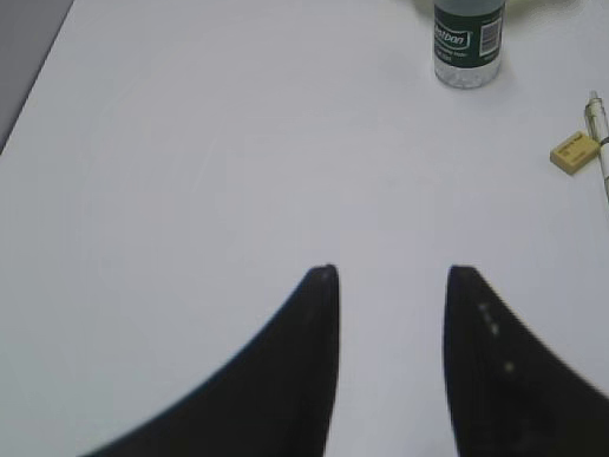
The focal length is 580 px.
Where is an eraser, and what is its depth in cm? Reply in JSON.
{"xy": [578, 149], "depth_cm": 44.0}
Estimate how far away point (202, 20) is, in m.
0.603
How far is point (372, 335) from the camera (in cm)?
36.3
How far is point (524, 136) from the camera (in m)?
0.465
